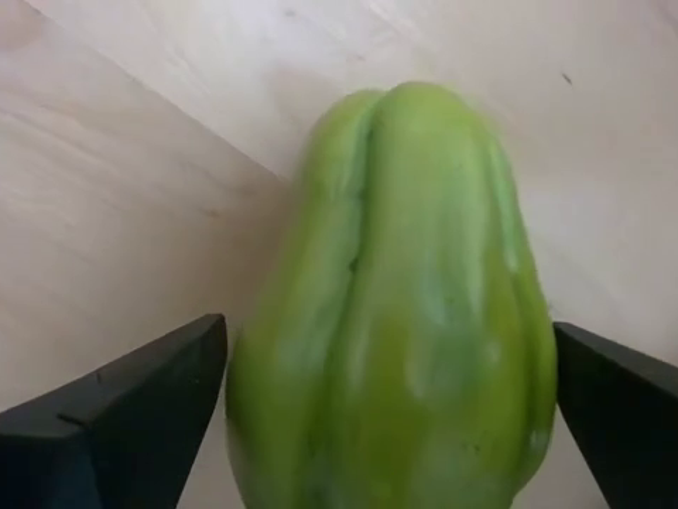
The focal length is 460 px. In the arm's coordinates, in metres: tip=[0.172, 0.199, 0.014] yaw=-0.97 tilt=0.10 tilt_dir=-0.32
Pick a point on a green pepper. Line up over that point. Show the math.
Green pepper: at (391, 296)
Going straight down, the gripper lands at: (395, 334)
Gap right in the picture ≈ -0.004 m
Gap up in the picture ≈ 0.017 m
Picture right, in the arm's axes = (cos(yaw), sin(yaw)) = (cos(-0.97), sin(-0.97)) = (0.565, -0.825)
Picture up, in the arm's axes = (-sin(yaw), cos(yaw)) = (0.825, 0.565)
Move = gap right * picture right + gap up * picture up = -0.004 * (0.565, -0.825) + 0.017 * (0.825, 0.565) = (0.012, 0.013) m
Target = tip + move = (0.172, 0.199) + (0.012, 0.013) = (0.184, 0.212) m
Length of the move = sqrt(0.012^2 + 0.013^2) = 0.018 m
Lined up before the move (within 0.02 m)? 0.018 < 0.02, so yes
